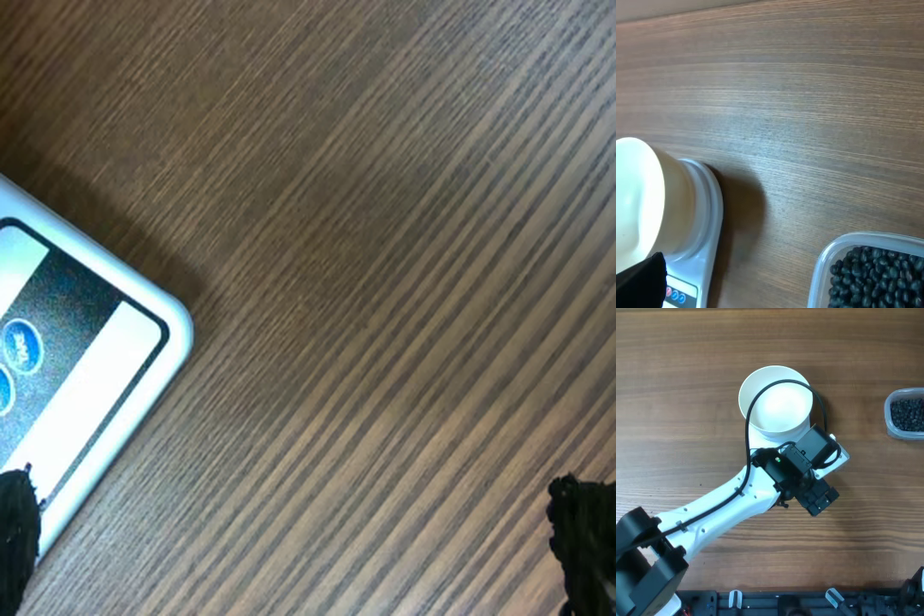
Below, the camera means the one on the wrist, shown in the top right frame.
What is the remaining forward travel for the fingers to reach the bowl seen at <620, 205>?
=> approx. 28.6 cm
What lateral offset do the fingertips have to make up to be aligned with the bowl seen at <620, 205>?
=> left 27.3 cm
